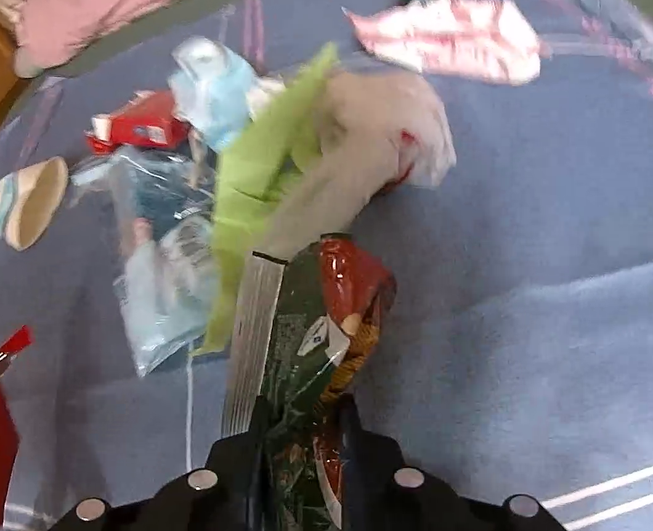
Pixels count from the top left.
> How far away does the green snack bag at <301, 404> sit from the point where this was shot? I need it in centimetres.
9.8 cm
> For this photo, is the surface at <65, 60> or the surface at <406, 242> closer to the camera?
the surface at <406, 242>
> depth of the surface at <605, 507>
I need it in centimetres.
10.0 cm
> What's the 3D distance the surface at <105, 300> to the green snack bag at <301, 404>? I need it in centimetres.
17.4 cm
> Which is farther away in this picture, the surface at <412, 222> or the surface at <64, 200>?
the surface at <64, 200>
